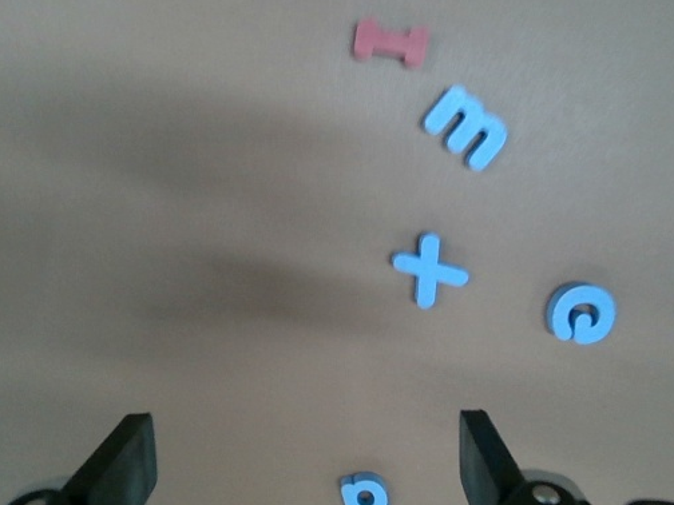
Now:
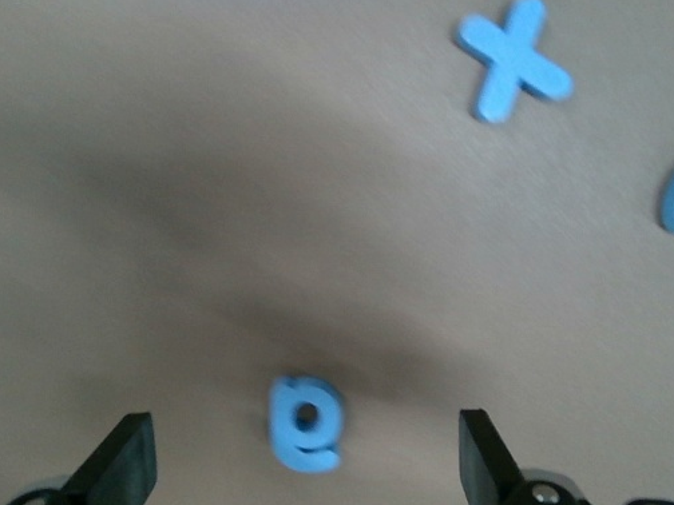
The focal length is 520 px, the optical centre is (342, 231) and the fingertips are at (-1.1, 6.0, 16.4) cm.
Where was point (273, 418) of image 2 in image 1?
[346, 504]
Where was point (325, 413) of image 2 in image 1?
[376, 493]
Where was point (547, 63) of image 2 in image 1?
[449, 268]
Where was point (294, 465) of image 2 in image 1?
out of view
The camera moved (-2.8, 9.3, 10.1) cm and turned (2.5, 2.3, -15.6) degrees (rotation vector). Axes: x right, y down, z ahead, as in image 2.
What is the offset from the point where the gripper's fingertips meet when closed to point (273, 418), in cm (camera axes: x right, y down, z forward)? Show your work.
Match in image 1: (346, 504)
Lens distortion: small
With the camera's turn undone = (346, 504) rotated by (-2.5, -2.3, 15.6) degrees = (246, 522)
Disparity in y = 522 - 418 = 104 px
Pixels from centre = 522 - 231 = 291 px
Depth = (focal length * move down - pixels from centre * move ahead) / disparity = (520 * 9.3 - 291 * 10.1) / 104 = (4836 - 2939.1) / 104 = 1896.9 / 104 = 18.2 cm
Right of the camera = (x - centre x) * depth / focal length = (273 - 342) * 18.2 / 520 = -2.4 cm
Down from the camera = (y - centre y) * depth / focal length = (418 - 231) * 18.2 / 520 = 6.5 cm
From the fingertips = (right, down, depth) - fingertips = (-2.4, 6.5, 18.2) - (-1.1, 6.0, 16.4) = (-1.3, 0.5, 1.8) cm
Between the fingers? no
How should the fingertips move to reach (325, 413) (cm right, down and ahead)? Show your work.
Match in image 1: (376, 493)
Lens distortion: small
With the camera's turn undone = (376, 493) rotated by (-2.5, -2.3, 15.6) degrees = (279, 519)
Disparity in y = 519 - 413 = 106 px
Pixels from centre = 519 - 231 = 288 px
Depth = (focal length * move down - pixels from centre * move ahead) / disparity = (520 * 9.3 - 288 * 10.1) / 106 = (4836 - 2908.8) / 106 = 1927.2 / 106 = 18.2 cm
Right of the camera = (x - centre x) * depth / focal length = (325 - 342) * 18.2 / 520 = -0.6 cm
Down from the camera = (y - centre y) * depth / focal length = (413 - 231) * 18.2 / 520 = 6.4 cm
From the fingertips = (right, down, depth) - fingertips = (-0.6, 6.4, 18.2) - (-1.1, 6.0, 16.4) = (0.5, 0.4, 1.8) cm
Between the fingers? no
